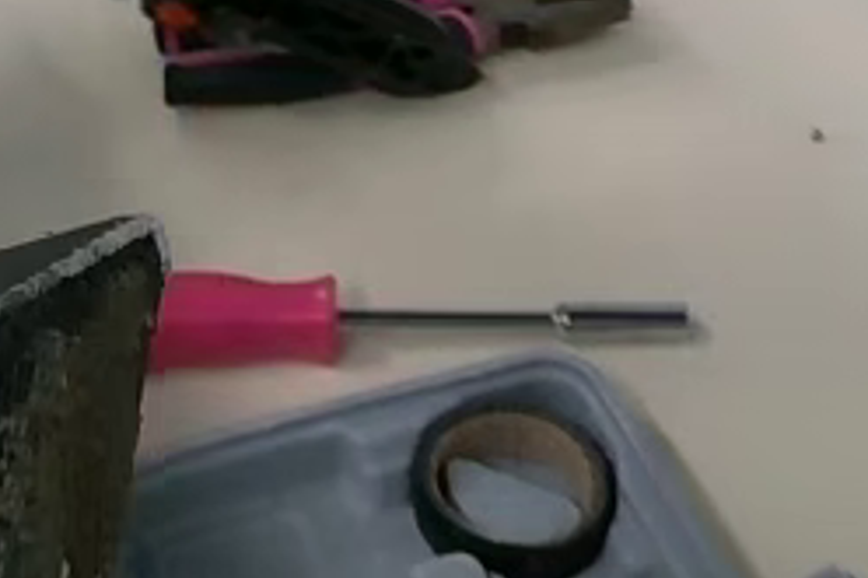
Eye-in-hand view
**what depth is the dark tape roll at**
roughly 30.7 centimeters

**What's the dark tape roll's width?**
roughly 4.4 centimeters

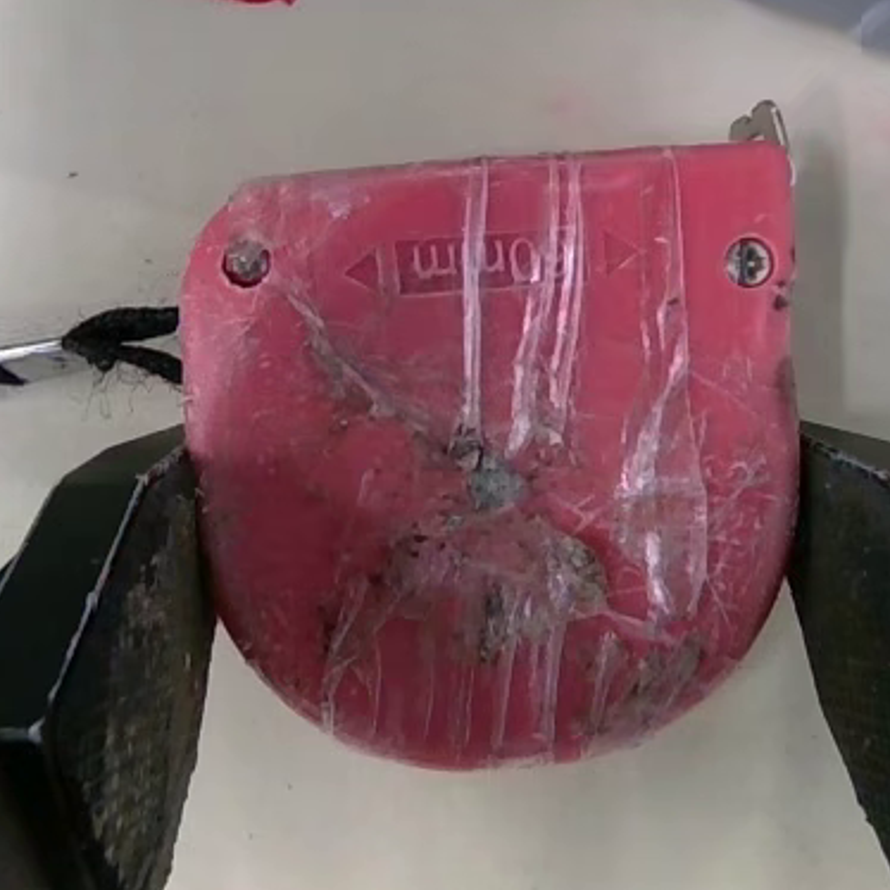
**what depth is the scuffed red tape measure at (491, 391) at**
roughly 8.6 centimeters

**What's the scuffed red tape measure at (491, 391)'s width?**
roughly 5.5 centimeters

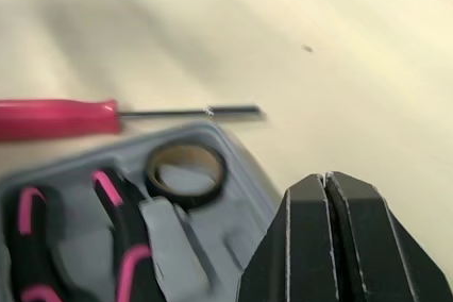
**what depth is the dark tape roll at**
roughly 23.0 centimeters

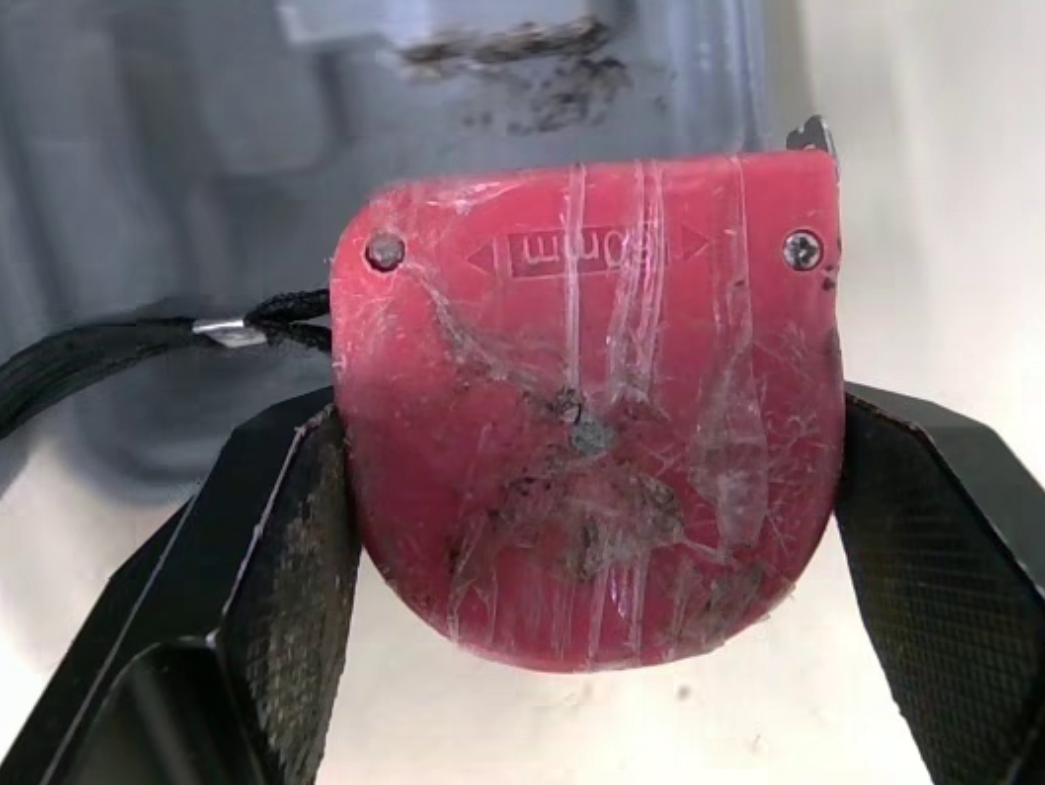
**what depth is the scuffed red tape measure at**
roughly 8.5 centimeters

